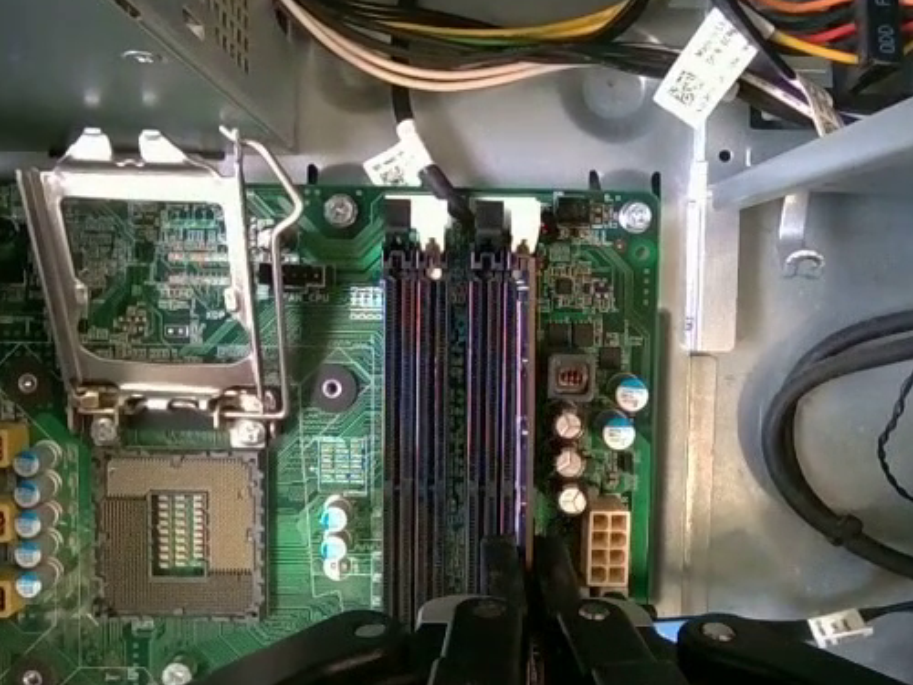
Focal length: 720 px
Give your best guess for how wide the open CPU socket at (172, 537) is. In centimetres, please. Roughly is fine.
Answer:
approx. 4 cm
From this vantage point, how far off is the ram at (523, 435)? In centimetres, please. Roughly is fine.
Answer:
approx. 16 cm
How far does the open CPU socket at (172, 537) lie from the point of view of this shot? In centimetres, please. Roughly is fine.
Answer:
approx. 18 cm
